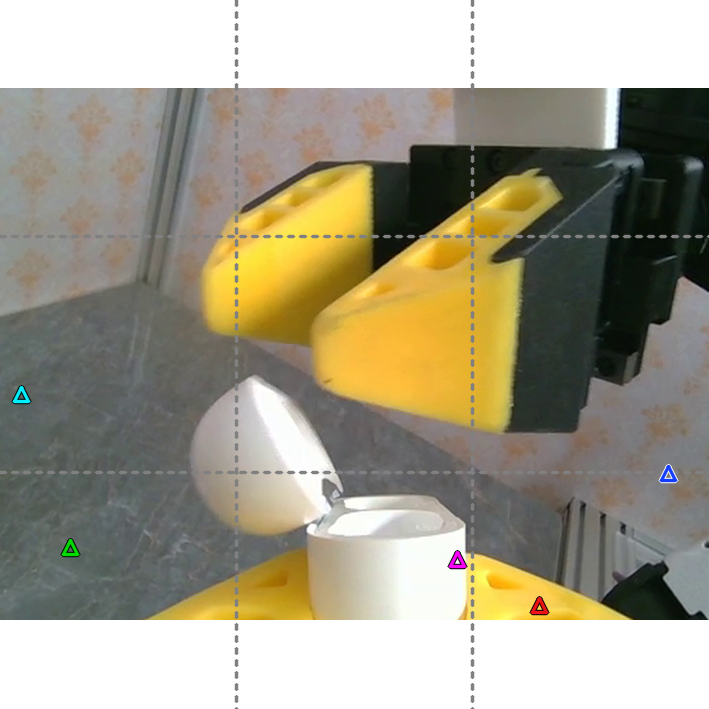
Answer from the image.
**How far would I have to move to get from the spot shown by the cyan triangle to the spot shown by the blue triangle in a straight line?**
About 760 millimetres, straight-line.

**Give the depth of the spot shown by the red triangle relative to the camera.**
69 millimetres or so.

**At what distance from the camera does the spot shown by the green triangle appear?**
444 millimetres or so.

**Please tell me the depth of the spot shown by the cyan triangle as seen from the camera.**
The camera is 574 millimetres from the spot shown by the cyan triangle.

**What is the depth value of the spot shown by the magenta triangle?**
The spot shown by the magenta triangle sits about 68 millimetres away.

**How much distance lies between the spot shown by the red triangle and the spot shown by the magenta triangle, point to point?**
Estimated: 13 millimetres.

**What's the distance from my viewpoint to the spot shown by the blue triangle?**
I'd estimate 691 millimetres.

